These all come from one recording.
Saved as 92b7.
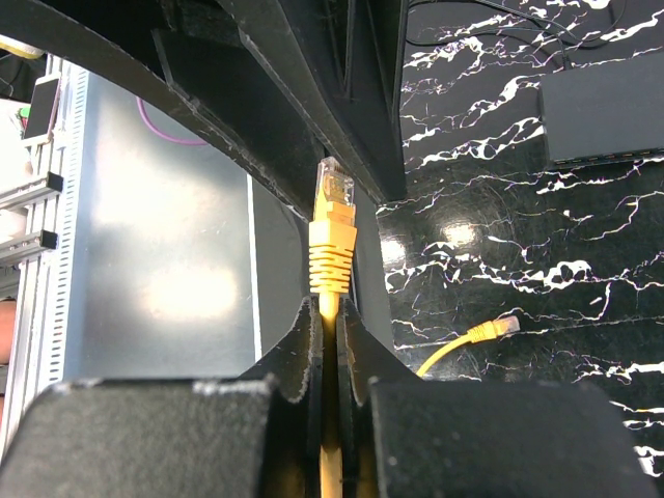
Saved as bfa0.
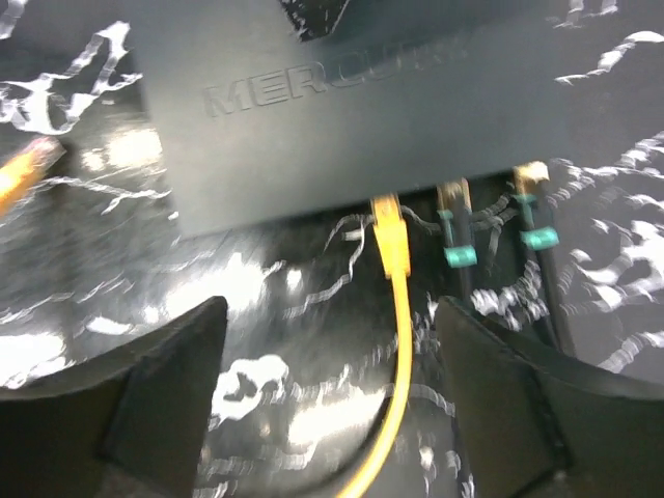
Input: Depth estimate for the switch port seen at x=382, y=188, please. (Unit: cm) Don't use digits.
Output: sixteen centimetres
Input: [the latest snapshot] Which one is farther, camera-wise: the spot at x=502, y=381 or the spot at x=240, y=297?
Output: the spot at x=240, y=297
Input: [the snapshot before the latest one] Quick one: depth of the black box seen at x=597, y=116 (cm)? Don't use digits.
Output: forty centimetres
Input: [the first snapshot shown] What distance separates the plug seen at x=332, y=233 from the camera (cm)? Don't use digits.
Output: twelve centimetres
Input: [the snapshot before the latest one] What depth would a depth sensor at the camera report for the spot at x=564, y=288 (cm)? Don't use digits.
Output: forty centimetres
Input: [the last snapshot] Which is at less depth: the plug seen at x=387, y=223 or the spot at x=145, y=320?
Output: the plug seen at x=387, y=223
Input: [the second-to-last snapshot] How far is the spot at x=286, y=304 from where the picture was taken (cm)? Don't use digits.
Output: fifty centimetres
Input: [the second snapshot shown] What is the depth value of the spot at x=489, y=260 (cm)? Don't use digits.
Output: nineteen centimetres
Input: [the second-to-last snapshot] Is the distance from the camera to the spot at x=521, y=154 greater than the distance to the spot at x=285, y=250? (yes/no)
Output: no
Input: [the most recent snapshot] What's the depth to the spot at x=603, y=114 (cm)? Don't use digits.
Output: eighteen centimetres
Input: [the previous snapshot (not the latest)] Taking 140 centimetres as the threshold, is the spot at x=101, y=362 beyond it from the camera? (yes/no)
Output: no
